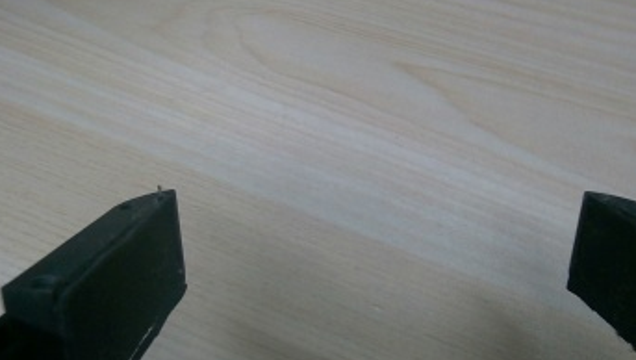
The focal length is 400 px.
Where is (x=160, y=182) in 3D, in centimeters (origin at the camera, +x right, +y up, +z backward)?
(-5.1, -0.1, -13.5)

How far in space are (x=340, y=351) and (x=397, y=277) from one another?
26 mm

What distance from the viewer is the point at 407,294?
0.374ft

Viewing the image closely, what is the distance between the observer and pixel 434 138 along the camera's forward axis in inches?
5.41

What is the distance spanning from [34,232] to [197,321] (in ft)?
0.199

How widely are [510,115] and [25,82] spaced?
0.181 meters

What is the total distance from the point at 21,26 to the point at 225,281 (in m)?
0.144

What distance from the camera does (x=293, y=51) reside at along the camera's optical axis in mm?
159

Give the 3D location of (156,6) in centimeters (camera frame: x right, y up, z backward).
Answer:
(-6.9, 7.4, -17.5)

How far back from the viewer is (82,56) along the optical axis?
16.3 centimetres

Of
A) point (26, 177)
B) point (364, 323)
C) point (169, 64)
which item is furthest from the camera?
point (169, 64)

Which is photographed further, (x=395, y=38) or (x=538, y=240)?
(x=395, y=38)

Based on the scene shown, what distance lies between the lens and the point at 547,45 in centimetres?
15.5

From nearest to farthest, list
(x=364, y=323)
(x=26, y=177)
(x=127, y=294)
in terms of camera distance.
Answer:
1. (x=127, y=294)
2. (x=364, y=323)
3. (x=26, y=177)

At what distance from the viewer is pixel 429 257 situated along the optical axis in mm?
119

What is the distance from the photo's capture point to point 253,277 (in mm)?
119

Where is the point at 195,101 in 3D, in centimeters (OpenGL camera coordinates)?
(-4.5, 2.9, -15.0)

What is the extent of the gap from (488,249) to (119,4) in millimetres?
177

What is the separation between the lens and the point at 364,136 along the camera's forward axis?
0.457ft

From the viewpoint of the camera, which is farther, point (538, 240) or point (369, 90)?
point (369, 90)

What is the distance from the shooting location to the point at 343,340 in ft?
0.359

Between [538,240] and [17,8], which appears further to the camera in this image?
[17,8]

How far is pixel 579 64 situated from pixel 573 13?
29mm
